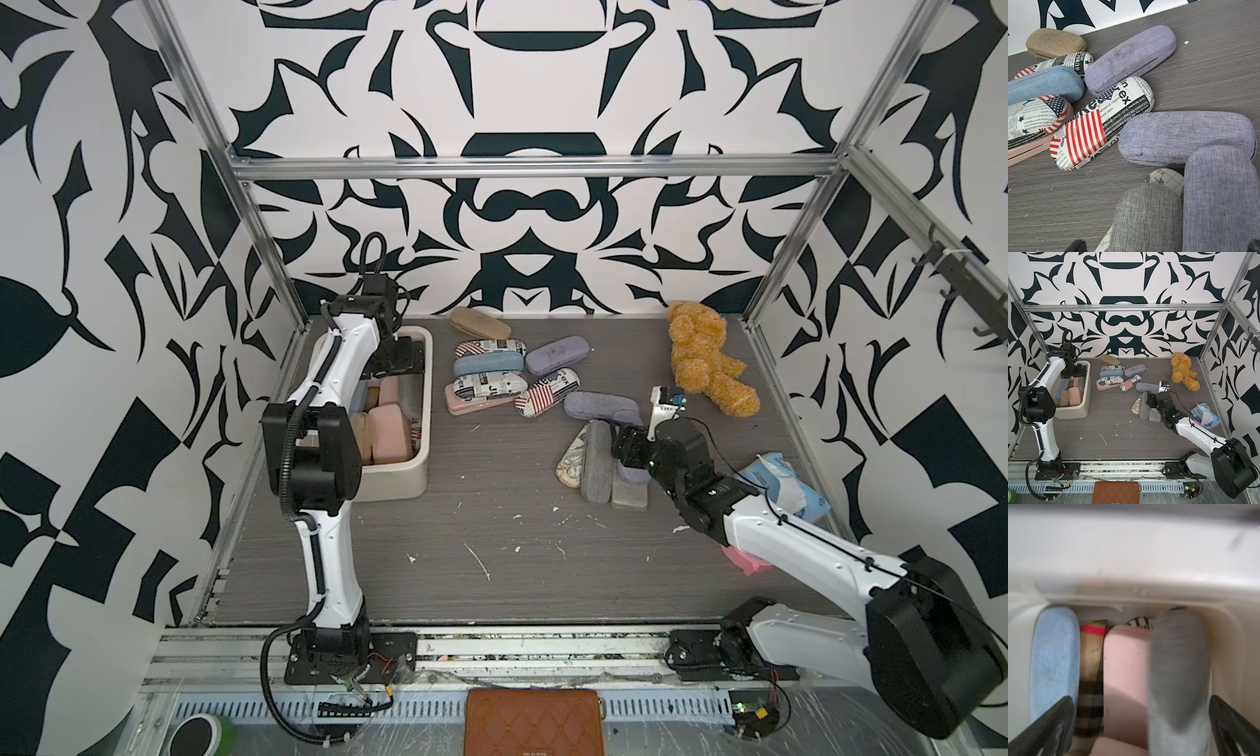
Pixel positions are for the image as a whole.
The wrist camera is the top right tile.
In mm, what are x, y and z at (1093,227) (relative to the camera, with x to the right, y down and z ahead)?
(-45, 110, 265)

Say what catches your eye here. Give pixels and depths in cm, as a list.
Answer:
- lilac case (1221, 232): 14.2 cm

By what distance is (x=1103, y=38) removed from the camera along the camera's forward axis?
1.586ft

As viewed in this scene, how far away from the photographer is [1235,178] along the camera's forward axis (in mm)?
158

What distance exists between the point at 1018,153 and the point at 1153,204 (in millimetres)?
254

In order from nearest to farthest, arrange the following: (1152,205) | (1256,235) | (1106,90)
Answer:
(1256,235) < (1152,205) < (1106,90)

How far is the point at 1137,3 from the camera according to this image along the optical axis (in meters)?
0.47

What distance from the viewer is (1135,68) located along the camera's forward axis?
0.34 meters

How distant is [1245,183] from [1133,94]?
18.1cm

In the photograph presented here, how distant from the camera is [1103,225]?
0.853ft

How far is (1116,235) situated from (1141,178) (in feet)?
0.34

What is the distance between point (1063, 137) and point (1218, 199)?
0.706 feet

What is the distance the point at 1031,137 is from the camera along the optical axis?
31.3 cm

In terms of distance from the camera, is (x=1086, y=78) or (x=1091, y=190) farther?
(x=1086, y=78)

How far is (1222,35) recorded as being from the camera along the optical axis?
1.102 ft

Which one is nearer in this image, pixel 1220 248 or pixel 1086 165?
pixel 1220 248

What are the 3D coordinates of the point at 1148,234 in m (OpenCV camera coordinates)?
(0.012, 0.075, 0.162)

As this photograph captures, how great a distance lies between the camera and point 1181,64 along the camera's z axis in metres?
0.34
